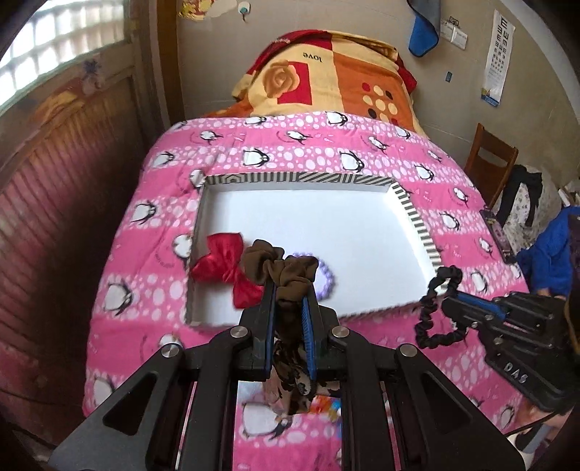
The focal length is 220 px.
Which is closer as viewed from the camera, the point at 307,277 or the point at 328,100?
the point at 307,277

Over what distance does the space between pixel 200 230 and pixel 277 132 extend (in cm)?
29.7

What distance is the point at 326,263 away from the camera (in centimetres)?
28.8

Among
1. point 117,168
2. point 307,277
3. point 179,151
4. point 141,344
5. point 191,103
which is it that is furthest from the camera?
point 191,103

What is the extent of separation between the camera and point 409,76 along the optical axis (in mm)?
561

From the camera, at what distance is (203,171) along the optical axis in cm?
36.7

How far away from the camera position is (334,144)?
44.0cm

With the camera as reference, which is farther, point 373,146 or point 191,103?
point 191,103

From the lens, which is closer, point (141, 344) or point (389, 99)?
point (141, 344)

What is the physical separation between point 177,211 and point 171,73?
57.6 centimetres

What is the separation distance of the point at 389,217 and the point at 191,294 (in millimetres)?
322

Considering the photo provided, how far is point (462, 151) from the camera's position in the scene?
0.86 metres

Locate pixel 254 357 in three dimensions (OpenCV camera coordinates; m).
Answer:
(-0.011, 0.042, 0.069)

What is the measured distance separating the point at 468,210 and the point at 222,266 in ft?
1.75

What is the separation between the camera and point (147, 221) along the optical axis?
0.954ft

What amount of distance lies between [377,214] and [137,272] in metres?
0.38

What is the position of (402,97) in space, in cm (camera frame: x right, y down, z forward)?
(36.7, -44.3, 53.5)

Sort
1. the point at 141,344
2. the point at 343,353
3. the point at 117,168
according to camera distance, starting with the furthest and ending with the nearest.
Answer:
1. the point at 117,168
2. the point at 141,344
3. the point at 343,353

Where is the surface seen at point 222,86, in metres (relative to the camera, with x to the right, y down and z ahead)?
(-0.225, -0.528, 0.626)

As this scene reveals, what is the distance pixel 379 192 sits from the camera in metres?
0.39

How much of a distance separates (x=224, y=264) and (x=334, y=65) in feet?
2.02

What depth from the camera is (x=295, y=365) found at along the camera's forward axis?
0.323 feet

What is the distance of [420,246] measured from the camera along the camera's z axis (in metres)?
0.30
